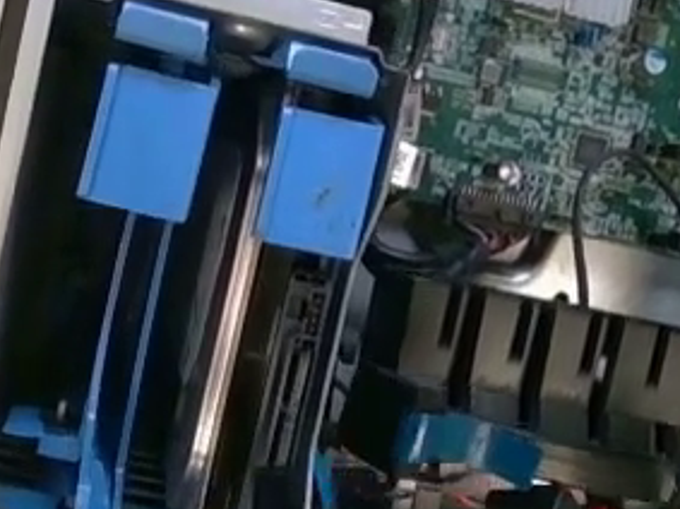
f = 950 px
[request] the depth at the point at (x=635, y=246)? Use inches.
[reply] 13.9 in
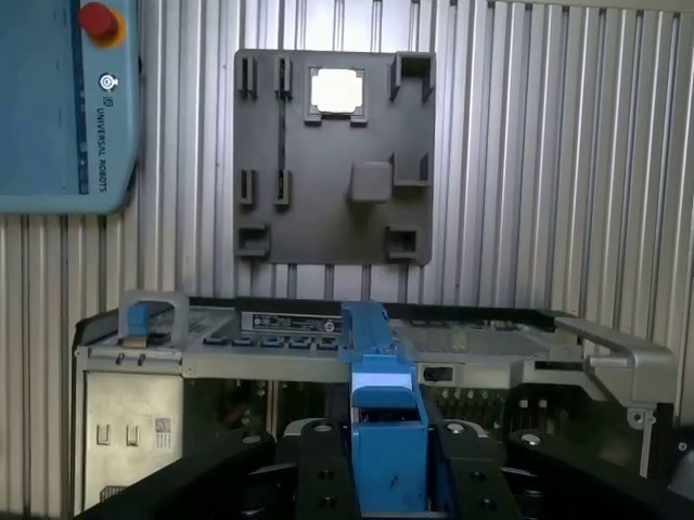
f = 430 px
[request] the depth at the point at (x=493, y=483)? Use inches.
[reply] 3.3 in
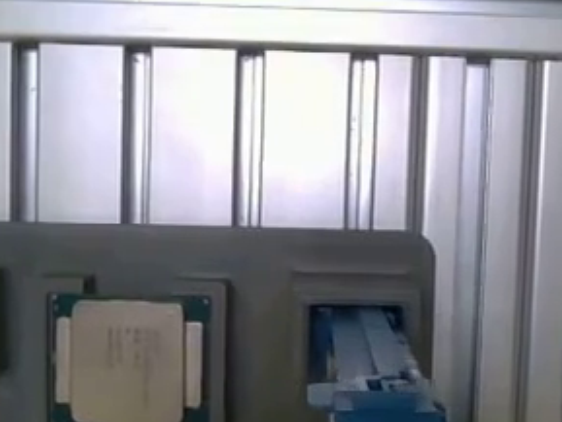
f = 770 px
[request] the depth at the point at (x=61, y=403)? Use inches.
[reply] 10.2 in
